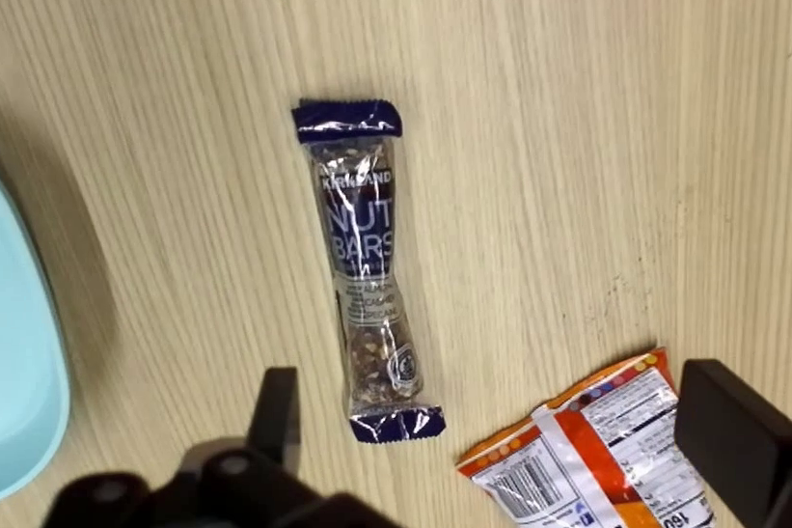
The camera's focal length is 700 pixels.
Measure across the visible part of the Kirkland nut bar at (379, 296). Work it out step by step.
Actual size ≈ 16.2 cm
Edges: (344, 102), (405, 439)
Size in pixels = √((405 - 344)² + (439 - 102)²) = 342 px
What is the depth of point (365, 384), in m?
0.33
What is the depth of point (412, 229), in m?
0.33
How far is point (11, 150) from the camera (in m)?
0.30
